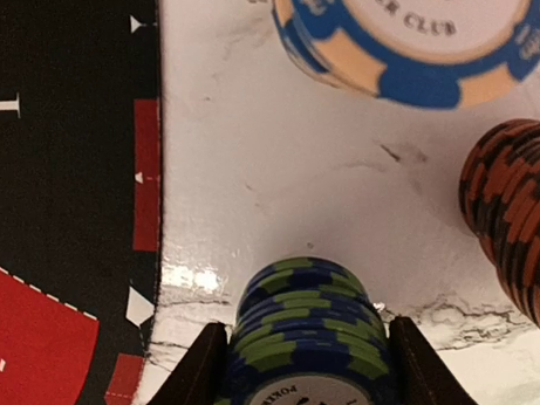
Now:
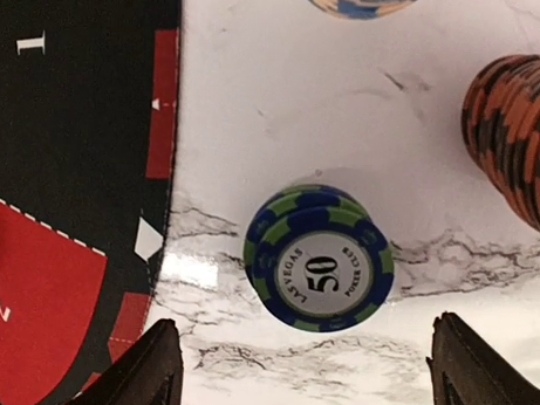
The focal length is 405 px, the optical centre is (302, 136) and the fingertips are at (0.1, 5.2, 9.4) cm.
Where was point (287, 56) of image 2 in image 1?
[276, 128]
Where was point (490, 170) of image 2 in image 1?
[487, 249]
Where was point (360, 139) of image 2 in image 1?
[353, 213]
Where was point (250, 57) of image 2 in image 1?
[236, 129]
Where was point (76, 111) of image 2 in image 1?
[57, 180]
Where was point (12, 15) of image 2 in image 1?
out of view
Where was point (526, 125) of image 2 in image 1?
[529, 227]
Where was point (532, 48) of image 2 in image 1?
[535, 111]
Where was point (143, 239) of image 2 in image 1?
[134, 306]
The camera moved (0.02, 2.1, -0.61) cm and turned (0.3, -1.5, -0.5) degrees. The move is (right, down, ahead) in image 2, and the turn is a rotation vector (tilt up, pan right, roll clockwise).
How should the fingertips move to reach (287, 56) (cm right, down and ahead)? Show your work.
Match in image 1: (276, 128)
Lens distortion: small
With the camera's turn undone = (276, 128) rotated by (-0.3, 1.5, 0.5) degrees = (287, 130)
Disparity in y = 130 - 56 = 74 px
Pixels from centre = 130 - 136 = -6 px
Depth = (focal length · move down - pixels from centre · move ahead) / disparity = (405 · 2.1 - (-6) · (-0.61)) / 74 = (850.5 - 3.66) / 74 = 846.84 / 74 = 11.4 cm
Right of the camera = (x - centre x) · depth / focal length = (287 - 302) · 11.4 / 405 = -0.4 cm
Down from the camera = (y - centre y) · depth / focal length = (56 - 136) · 11.4 / 405 = -2.3 cm
From the fingertips = (right, down, depth) - fingertips = (-0.4, -2.3, 11.4) - (0.1, 5.2, 9.4) = (-0.5, -7.5, 2.0) cm
Between the fingers? no
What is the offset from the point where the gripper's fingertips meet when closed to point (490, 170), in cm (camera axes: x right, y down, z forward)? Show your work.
Match in image 1: (487, 249)
Lens distortion: too large to triangulate
Estimated depth ≈ 9.6 cm
Right of the camera ≈ 4.8 cm
Down from the camera ≈ 0.9 cm
From the fingertips = (right, down, depth) - fingertips = (4.8, 0.9, 9.6) - (0.1, 5.2, 9.4) = (4.7, -4.3, 0.2) cm
Between the fingers? no
